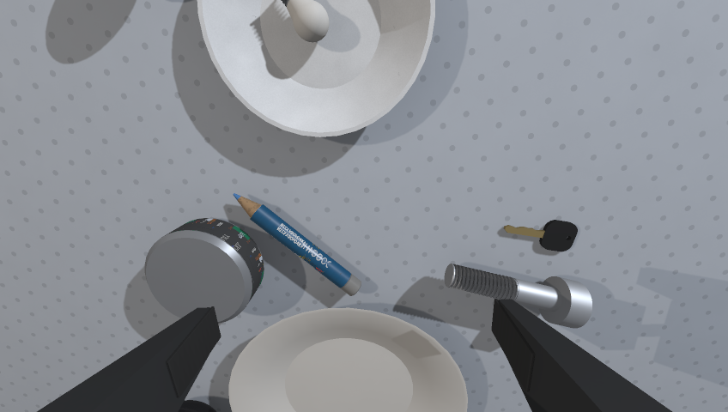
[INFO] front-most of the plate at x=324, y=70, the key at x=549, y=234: the plate
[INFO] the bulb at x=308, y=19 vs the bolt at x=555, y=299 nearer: the bulb
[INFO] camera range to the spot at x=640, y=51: 19.6 centimetres
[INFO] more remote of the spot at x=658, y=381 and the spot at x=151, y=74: the spot at x=658, y=381
